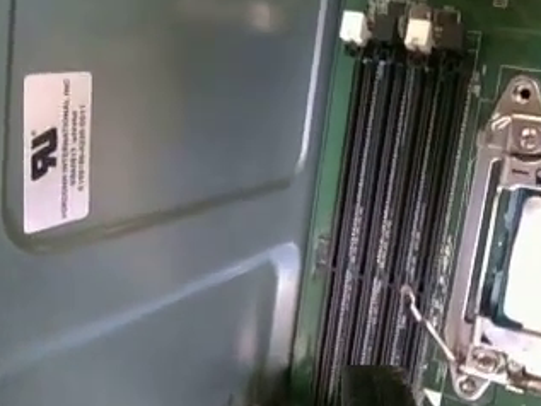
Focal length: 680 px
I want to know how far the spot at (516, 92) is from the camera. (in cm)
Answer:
About 19.1 centimeters
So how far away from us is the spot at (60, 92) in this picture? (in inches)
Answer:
About 5.1 inches
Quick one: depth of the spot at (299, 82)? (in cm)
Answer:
About 20.8 centimeters
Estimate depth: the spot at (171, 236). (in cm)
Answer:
About 17.0 centimeters
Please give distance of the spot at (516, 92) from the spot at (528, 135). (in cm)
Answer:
About 1.4 centimeters
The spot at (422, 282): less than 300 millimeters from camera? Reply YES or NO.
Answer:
YES
